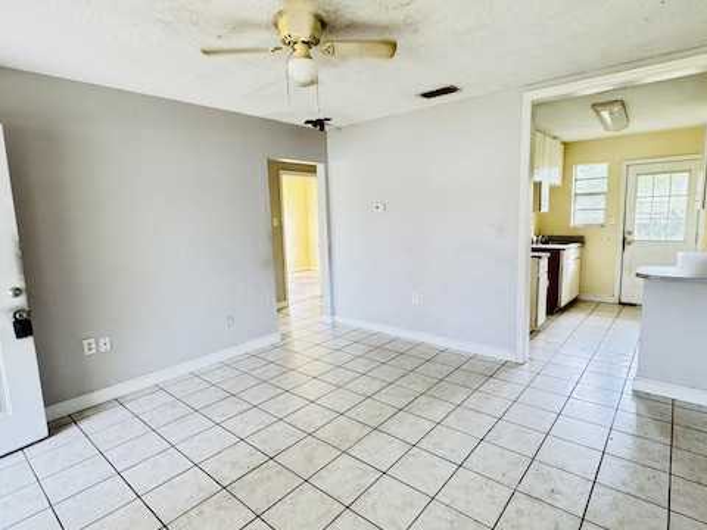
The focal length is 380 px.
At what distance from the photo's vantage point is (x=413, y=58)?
247 centimetres

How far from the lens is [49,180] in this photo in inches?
104

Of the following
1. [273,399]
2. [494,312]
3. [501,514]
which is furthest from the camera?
[494,312]

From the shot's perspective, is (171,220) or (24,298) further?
(171,220)

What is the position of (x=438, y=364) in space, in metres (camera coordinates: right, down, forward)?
(0.78, 0.91, 3.44)

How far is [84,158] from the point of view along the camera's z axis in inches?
110

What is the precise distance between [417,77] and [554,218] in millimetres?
4020

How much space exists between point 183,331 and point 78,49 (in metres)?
2.17

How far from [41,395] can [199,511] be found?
1.46 metres

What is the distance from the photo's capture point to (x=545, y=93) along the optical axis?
2.95 metres

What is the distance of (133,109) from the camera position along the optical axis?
3014mm

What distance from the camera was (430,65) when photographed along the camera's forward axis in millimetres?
2592

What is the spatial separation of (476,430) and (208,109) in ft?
11.0

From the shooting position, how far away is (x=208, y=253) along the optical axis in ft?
11.6

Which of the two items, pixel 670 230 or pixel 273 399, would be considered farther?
pixel 670 230

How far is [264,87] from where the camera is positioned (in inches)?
117

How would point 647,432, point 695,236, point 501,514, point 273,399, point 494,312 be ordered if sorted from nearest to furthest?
point 501,514
point 647,432
point 273,399
point 494,312
point 695,236

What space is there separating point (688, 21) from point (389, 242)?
9.22 ft

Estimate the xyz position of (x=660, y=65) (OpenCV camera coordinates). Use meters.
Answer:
(2.07, -1.34, 2.49)

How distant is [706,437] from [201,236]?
390 centimetres

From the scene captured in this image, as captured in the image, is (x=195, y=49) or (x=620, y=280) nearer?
(x=195, y=49)

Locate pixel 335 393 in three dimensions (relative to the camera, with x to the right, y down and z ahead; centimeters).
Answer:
(-14, 100, 296)

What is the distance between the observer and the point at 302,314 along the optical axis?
17.7 ft
